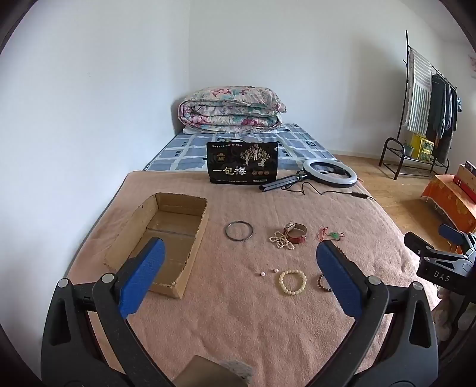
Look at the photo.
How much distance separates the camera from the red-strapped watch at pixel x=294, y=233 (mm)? Approximately 447 mm.
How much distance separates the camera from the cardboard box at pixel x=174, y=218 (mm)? Approximately 478 mm.
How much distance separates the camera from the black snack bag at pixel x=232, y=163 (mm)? Approximately 610 mm.
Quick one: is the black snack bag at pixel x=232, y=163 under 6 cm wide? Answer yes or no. No.
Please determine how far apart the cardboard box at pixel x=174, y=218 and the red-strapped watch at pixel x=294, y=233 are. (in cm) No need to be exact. Approximately 32 cm.
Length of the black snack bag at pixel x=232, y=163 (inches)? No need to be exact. Approximately 9 in.
